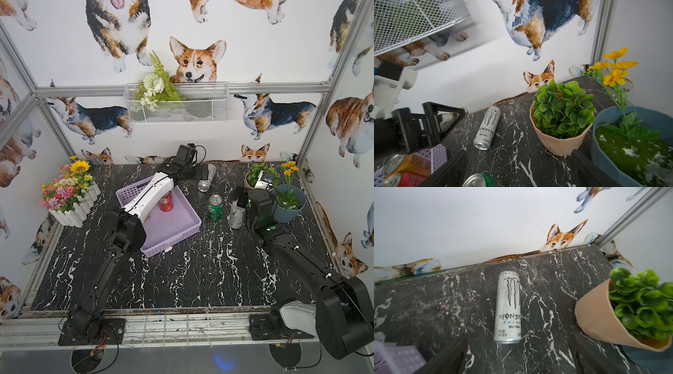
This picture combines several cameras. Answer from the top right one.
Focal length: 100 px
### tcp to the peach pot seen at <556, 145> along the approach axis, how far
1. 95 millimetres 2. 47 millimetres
1

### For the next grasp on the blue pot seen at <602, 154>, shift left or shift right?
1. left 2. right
2

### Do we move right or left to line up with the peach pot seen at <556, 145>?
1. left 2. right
2

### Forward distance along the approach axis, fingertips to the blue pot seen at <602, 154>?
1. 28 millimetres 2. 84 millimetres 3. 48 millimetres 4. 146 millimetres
3

